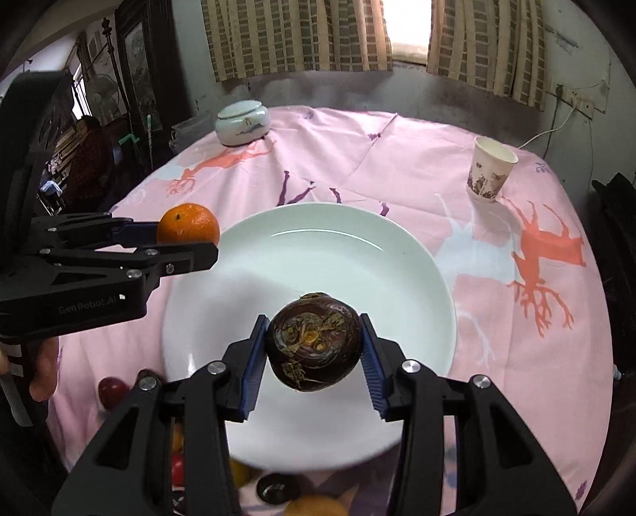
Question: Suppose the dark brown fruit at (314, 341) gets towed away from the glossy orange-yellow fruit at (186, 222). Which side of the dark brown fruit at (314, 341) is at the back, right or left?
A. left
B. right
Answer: A.

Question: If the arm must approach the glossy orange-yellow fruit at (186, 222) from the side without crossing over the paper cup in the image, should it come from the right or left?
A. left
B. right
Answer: A.

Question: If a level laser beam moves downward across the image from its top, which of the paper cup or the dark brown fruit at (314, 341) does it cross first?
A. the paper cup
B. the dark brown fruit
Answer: A.

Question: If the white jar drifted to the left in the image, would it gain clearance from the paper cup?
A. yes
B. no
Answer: A.

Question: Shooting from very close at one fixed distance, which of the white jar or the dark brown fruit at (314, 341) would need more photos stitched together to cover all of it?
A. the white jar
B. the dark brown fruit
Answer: A.

